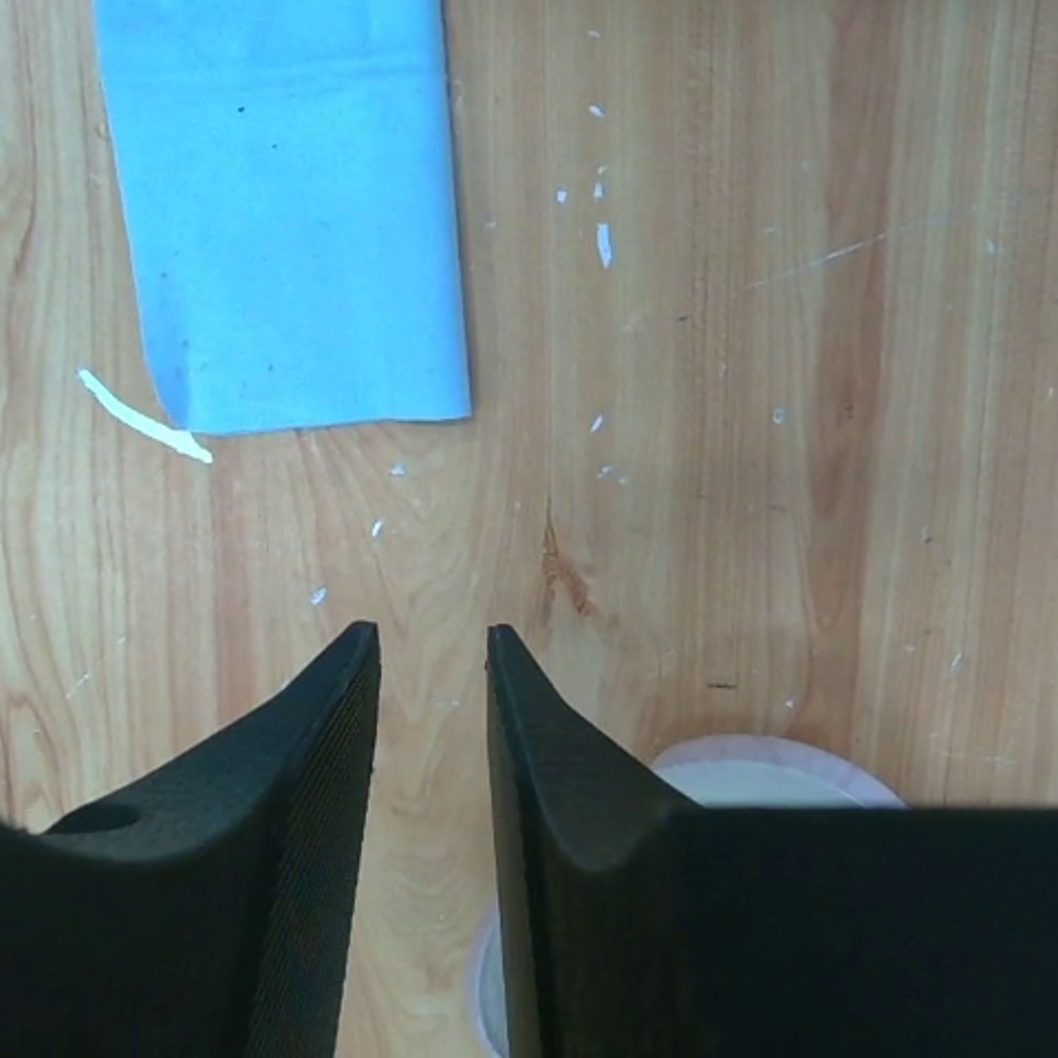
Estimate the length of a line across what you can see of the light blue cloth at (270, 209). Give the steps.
Actual size ≈ 6.9 cm
Edge pixels: (125, 221), (453, 196)
Size in pixels = √((453 − 125)² + (221 − 196)²) = 329 px
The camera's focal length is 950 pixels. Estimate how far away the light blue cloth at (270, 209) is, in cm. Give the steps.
Depth = focal length × actual size / size in pixels = 950 × 6.9 / 329 = 19.9 cm
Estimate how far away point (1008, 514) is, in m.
0.216
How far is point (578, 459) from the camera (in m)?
0.212
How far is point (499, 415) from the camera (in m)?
0.210
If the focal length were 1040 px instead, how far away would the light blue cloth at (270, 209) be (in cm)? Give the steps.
Depth = focal length × actual size / size in pixels = 1040 × 6.9 / 329 = 21.8 cm
